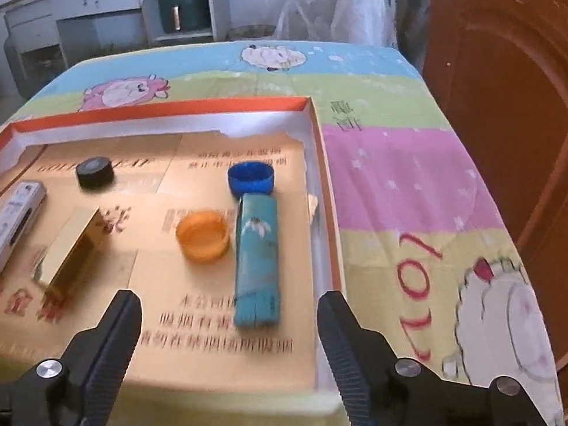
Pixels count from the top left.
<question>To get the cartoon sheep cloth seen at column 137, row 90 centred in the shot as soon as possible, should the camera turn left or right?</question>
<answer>Left</answer>
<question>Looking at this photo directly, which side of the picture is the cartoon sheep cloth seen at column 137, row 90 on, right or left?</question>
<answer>Left</answer>
